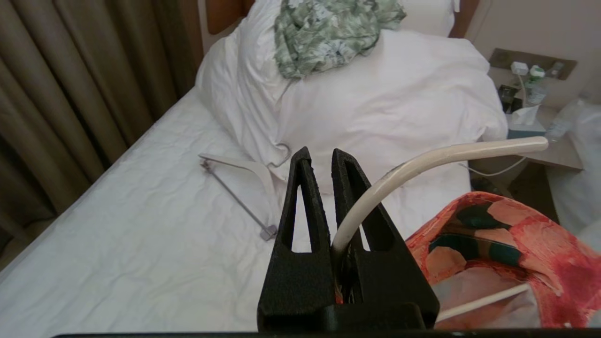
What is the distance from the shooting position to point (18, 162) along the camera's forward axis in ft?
4.341

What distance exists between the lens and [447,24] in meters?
1.221

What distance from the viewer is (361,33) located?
2.922 ft

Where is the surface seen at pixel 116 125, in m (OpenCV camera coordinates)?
(-0.997, -0.236, 1.600)

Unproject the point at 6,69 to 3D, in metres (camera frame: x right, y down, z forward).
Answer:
(-1.143, -0.386, 1.155)

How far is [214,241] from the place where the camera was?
85.6cm

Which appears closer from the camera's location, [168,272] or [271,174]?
[168,272]

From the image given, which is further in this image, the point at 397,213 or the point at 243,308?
the point at 397,213

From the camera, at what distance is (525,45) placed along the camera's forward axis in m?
1.369

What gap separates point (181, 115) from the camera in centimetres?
120.6

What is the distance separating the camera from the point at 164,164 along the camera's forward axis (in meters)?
1.032

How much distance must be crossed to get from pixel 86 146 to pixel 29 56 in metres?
0.434

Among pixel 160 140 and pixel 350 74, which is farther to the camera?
pixel 160 140

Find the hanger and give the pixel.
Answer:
[422, 165]

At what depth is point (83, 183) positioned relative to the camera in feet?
4.970

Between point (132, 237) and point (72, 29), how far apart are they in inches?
41.70

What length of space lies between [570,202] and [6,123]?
7.507 feet

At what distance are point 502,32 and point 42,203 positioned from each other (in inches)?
90.89
